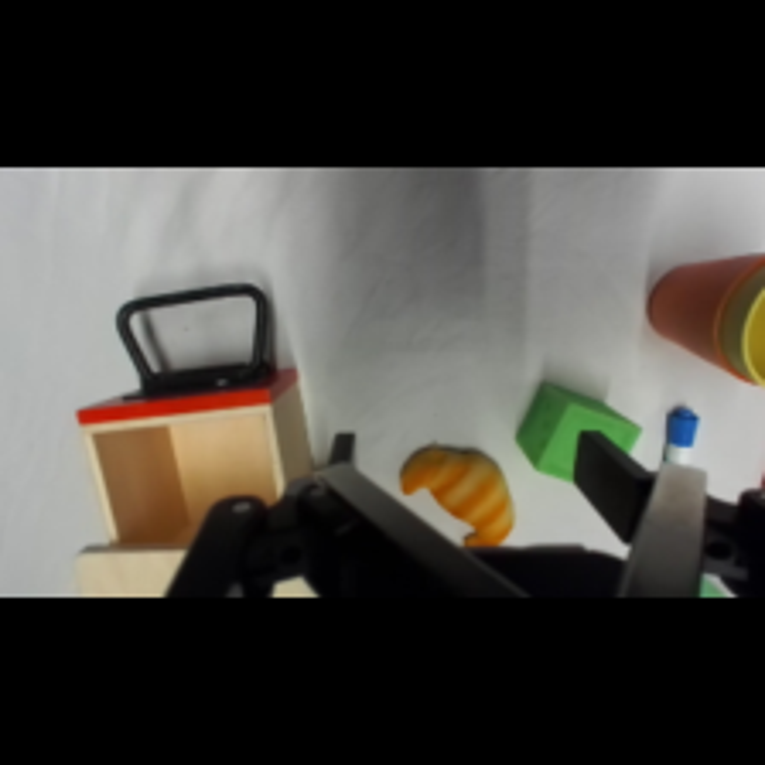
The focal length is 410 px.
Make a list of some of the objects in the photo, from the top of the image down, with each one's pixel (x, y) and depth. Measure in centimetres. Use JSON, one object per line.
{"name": "orange cup", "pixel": [688, 305], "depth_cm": 27.0}
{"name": "green block", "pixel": [554, 421], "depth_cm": 29.7}
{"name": "blue capped marker", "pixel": [684, 425], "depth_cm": 33.2}
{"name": "wooden drawer box", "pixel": [158, 466], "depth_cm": 31.7}
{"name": "toy croissant", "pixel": [469, 486], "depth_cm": 33.1}

